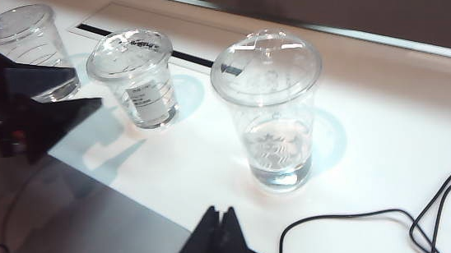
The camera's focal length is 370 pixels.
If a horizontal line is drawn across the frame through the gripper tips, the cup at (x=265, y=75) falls above it.
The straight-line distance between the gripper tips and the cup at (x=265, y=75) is 21.5 cm.
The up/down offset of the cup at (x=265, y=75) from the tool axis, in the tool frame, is 7.7 cm down.
